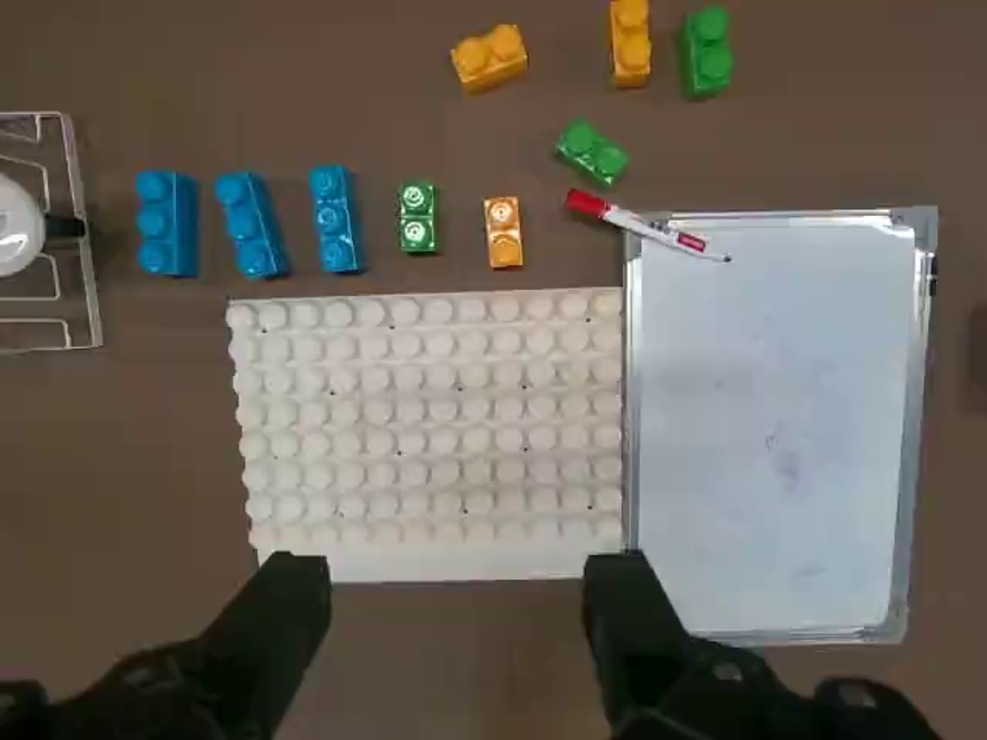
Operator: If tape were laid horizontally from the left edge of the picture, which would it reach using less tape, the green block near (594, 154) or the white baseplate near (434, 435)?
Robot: the white baseplate
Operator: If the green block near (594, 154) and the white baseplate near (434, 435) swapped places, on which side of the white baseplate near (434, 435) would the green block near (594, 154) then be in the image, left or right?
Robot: left
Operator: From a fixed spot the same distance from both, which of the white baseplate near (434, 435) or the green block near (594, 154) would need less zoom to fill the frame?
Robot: the white baseplate
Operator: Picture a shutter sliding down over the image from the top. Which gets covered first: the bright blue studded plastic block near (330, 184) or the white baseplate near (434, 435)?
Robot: the bright blue studded plastic block
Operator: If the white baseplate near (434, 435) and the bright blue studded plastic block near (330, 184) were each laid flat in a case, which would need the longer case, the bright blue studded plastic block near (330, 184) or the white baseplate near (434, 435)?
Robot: the white baseplate
